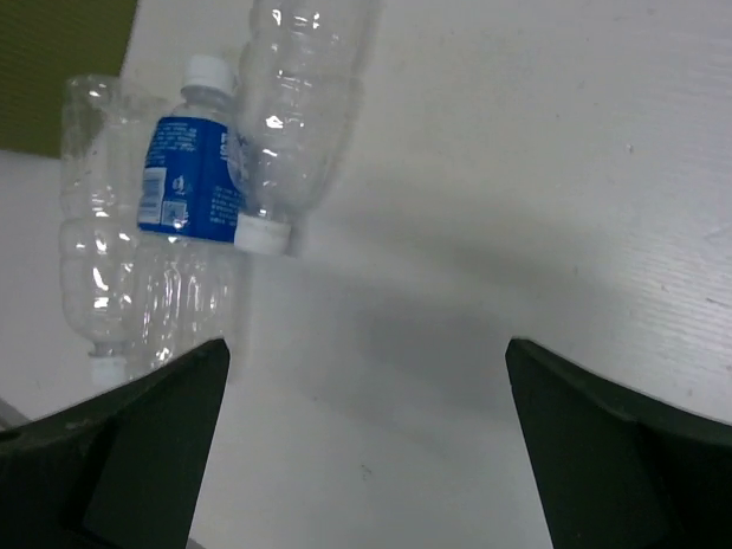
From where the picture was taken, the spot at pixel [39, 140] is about thirty-seven centimetres away.
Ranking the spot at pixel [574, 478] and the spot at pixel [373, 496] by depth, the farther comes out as the spot at pixel [373, 496].
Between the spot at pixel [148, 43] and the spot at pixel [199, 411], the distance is thirty-five centimetres.
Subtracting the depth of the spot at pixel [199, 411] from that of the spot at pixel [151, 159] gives fifteen centimetres.
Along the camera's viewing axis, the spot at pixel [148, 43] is thirty-seven centimetres out.
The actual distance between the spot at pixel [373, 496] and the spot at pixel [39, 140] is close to thirty-seven centimetres.
